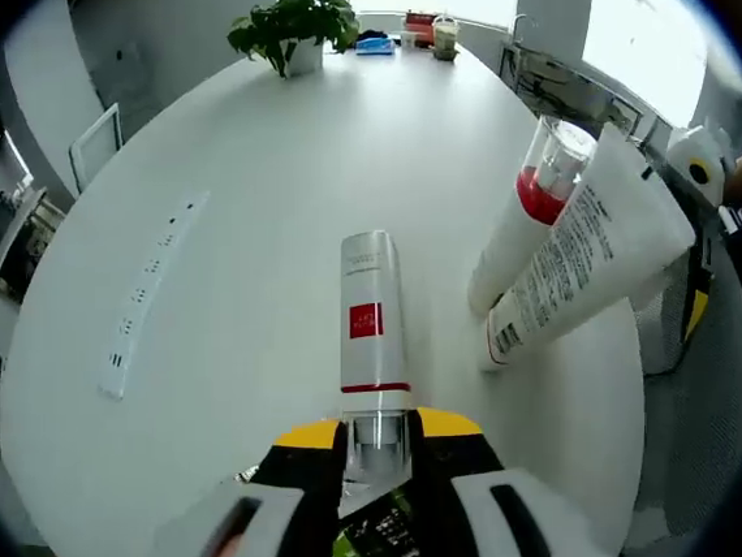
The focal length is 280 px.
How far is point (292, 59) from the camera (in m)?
0.546
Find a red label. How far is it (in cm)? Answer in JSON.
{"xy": [363, 316], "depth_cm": 12.1}
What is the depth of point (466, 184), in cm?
31.5
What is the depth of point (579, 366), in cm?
19.1
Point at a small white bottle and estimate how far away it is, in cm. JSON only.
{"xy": [375, 388], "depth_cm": 10.5}
